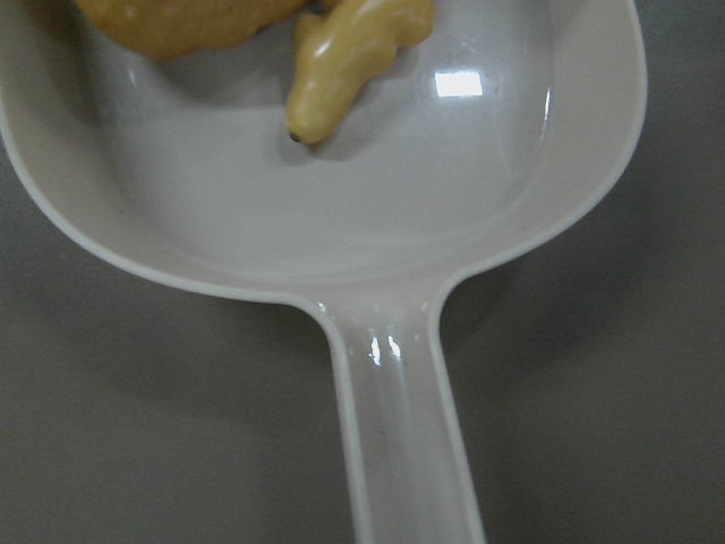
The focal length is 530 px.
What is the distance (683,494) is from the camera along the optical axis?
21.3cm

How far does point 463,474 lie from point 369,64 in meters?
0.155

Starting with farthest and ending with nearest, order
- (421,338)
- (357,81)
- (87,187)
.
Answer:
(357,81) → (87,187) → (421,338)

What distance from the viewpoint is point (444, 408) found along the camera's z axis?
0.163m

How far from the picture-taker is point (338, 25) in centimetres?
20.2

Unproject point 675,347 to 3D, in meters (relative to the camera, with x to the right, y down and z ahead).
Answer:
(0.131, 0.030, 0.221)

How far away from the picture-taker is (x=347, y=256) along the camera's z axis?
0.693 feet

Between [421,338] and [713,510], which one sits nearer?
[421,338]

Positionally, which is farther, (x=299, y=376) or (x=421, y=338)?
(x=299, y=376)

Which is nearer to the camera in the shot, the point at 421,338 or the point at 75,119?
the point at 421,338

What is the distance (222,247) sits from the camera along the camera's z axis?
0.209m

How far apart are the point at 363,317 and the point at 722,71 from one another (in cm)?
21.1

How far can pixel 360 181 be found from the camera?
0.712 ft

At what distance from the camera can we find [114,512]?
19.5 centimetres

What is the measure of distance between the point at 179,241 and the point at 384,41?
11.2cm

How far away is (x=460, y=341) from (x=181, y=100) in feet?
0.487

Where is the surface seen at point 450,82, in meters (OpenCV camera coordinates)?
(0.037, -0.083, 0.227)

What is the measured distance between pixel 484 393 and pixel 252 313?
3.87 inches

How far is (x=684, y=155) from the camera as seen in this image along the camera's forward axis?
0.766 feet

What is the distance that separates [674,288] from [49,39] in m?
0.269

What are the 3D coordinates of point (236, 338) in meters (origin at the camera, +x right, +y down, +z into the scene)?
(-0.050, 0.025, 0.207)

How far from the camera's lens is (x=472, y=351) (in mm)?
214

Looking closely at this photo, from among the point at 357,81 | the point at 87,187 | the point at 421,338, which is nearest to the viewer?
the point at 421,338
